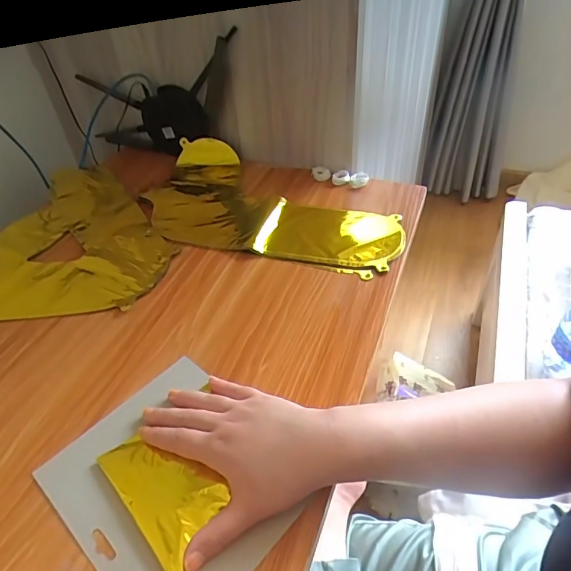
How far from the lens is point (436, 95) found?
56.53 inches

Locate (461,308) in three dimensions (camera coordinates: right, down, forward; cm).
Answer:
(58.3, 7.7, 146.4)

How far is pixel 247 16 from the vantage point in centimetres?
61.2

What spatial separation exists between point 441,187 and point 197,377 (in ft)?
5.639

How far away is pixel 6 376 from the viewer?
45.2 cm

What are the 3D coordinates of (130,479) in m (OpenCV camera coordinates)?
(-0.126, 0.158, 0.360)

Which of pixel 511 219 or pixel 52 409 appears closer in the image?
pixel 52 409

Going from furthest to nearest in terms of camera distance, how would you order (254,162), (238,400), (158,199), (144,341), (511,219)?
1. (511,219)
2. (254,162)
3. (158,199)
4. (144,341)
5. (238,400)

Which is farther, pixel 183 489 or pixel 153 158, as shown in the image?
pixel 153 158

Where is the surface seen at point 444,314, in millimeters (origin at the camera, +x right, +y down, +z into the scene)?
(518, 93, 1439)

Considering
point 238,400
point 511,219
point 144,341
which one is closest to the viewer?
point 238,400

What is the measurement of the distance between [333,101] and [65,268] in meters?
0.498

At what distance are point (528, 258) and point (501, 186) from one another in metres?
1.148

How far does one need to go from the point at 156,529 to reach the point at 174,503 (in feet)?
0.068

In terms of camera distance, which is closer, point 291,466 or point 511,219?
point 291,466

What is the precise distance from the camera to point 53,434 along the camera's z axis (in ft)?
1.308

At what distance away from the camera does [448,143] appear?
1.661 meters

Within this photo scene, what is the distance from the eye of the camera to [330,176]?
68.8cm

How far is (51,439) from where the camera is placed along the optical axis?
394 mm

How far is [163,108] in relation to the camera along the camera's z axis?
2.374ft

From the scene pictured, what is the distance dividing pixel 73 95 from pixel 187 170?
0.262 meters

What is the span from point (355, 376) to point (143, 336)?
228 mm

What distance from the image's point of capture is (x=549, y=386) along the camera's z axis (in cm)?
38.3
